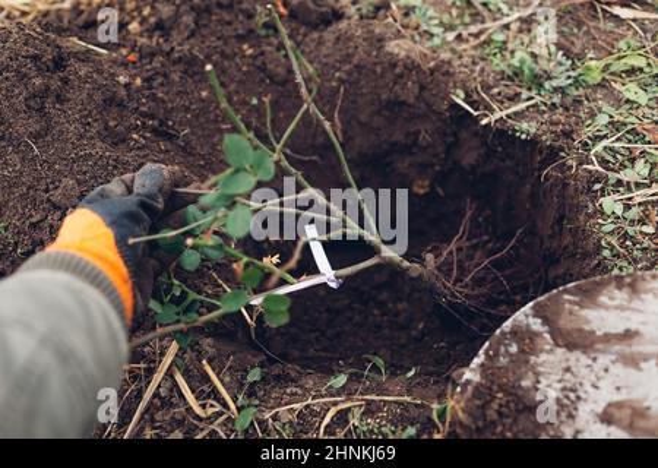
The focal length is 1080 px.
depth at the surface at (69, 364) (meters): 0.828
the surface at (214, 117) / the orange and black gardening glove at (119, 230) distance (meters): 0.376
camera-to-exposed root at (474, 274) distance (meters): 1.267
